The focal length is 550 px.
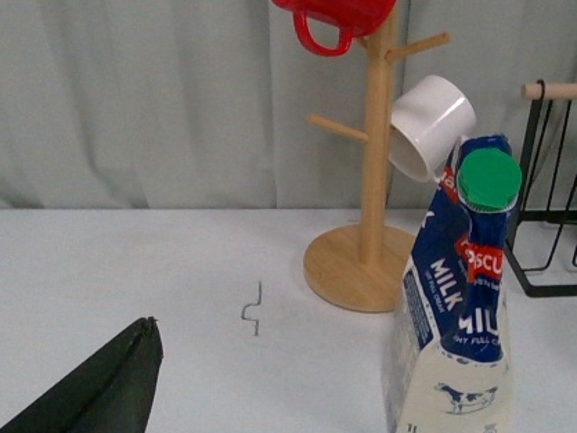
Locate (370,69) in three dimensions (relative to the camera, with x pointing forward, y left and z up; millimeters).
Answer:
(418, -63, 112)

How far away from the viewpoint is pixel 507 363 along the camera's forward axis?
0.29 metres

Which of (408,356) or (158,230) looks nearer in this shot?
(408,356)

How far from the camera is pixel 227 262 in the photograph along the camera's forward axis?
0.55 meters

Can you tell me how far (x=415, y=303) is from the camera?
340 mm

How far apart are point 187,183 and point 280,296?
0.18m

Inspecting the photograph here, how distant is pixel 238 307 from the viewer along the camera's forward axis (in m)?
0.49

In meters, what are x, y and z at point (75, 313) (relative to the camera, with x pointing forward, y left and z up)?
(0.498, 0.186, -0.085)

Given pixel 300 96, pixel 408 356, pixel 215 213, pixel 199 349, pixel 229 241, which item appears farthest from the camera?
pixel 215 213

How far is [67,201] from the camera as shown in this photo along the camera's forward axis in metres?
0.64

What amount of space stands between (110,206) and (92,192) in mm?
27

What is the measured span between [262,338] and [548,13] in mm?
385

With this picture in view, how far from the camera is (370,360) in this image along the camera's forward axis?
43.6cm

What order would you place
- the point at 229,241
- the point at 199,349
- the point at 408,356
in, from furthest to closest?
the point at 229,241 → the point at 199,349 → the point at 408,356

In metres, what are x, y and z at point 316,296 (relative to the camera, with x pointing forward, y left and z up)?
(0.503, -0.026, -0.073)

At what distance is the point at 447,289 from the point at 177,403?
216 mm

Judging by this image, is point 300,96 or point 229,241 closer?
point 300,96

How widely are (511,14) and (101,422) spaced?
491 mm

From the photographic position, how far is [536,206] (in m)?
0.59

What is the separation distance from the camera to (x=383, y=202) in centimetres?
47.9

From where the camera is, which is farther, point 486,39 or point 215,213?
point 215,213

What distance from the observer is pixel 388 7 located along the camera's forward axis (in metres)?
0.36

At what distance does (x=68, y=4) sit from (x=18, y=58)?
69 millimetres
